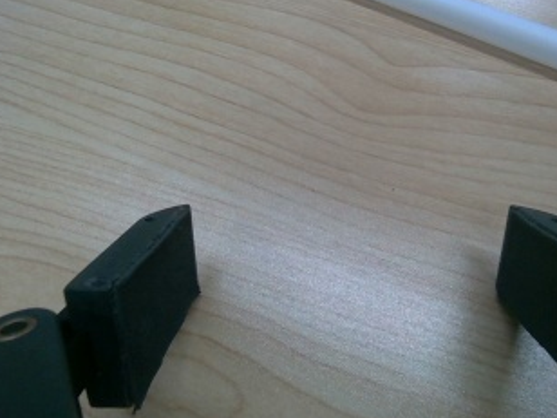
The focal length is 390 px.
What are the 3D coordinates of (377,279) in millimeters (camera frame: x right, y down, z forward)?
(26, 19, 102)

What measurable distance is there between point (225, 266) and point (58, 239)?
48mm

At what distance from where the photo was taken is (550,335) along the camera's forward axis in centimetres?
6.9

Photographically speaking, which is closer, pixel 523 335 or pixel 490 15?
pixel 523 335

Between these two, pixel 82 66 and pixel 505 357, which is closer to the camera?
pixel 505 357

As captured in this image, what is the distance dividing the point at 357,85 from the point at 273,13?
1.99 inches

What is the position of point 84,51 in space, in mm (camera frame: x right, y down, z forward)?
(-72, -59, 153)

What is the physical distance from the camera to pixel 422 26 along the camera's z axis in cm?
14.7

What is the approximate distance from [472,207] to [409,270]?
0.028 metres

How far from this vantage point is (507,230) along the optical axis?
0.080 metres

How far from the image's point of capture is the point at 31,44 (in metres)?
0.157

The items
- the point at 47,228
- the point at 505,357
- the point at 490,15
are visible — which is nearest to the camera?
the point at 505,357

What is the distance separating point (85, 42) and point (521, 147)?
0.161 metres

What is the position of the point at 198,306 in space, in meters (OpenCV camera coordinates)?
(-0.020, 0.025, 0.103)

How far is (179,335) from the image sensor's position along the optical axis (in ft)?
0.327

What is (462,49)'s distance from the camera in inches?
5.49

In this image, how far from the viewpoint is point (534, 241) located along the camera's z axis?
2.85 inches

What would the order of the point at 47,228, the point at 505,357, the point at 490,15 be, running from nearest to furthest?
the point at 505,357, the point at 47,228, the point at 490,15

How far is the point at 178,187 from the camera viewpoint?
0.121m

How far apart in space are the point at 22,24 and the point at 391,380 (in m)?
0.185

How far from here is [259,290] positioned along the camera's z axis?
0.103 metres

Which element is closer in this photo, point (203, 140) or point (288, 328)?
point (288, 328)

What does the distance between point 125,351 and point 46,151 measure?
9.2 cm
